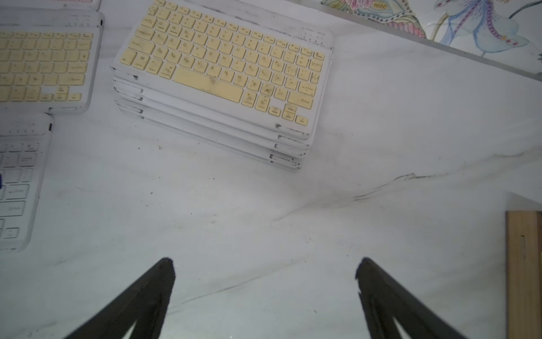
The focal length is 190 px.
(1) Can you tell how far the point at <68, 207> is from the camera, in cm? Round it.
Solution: 21cm
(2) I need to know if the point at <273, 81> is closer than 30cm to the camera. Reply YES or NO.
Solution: YES
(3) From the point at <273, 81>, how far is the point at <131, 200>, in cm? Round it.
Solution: 21cm
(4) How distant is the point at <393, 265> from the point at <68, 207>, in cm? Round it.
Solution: 38cm
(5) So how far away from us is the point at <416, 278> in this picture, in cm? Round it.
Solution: 23cm
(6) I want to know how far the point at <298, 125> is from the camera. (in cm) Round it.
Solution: 22cm
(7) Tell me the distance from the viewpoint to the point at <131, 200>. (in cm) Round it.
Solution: 22cm
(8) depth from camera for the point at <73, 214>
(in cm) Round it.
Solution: 21cm
